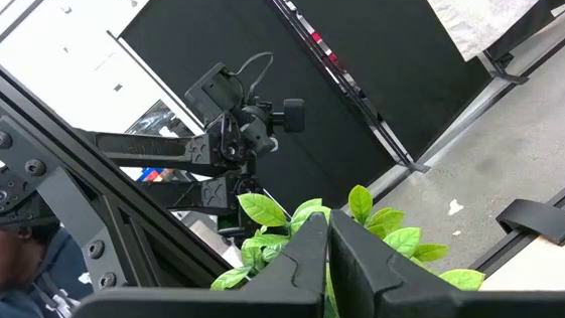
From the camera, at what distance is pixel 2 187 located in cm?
24.9

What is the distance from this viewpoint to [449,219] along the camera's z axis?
1.594 m

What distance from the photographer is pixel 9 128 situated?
206 mm

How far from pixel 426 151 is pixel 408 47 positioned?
0.694m

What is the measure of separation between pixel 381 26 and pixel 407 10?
190mm

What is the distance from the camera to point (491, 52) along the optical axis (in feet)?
7.303

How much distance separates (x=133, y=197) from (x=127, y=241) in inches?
1.45

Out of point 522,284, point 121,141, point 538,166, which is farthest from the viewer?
point 538,166

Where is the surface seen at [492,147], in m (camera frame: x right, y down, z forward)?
(1.169, -0.064, 1.782)

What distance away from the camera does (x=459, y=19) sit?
202.5cm

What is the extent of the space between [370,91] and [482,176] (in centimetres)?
82.9

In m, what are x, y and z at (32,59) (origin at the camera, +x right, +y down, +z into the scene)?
(-1.896, -0.752, 2.520)

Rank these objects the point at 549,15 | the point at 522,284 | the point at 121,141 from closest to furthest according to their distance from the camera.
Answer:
1. the point at 522,284
2. the point at 121,141
3. the point at 549,15

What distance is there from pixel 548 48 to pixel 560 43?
0.228 ft

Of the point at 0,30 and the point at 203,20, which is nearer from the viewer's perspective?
the point at 203,20

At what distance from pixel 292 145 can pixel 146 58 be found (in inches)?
39.29

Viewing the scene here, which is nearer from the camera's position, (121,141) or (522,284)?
(522,284)

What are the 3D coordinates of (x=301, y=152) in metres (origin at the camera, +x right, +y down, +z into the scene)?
(0.123, -0.040, 2.096)

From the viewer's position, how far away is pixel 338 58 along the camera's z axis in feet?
6.678

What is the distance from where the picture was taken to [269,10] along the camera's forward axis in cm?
193.4

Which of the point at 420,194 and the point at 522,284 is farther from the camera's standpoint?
the point at 420,194

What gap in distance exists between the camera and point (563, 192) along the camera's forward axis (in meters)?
0.253

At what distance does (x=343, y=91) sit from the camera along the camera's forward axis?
80.80 inches
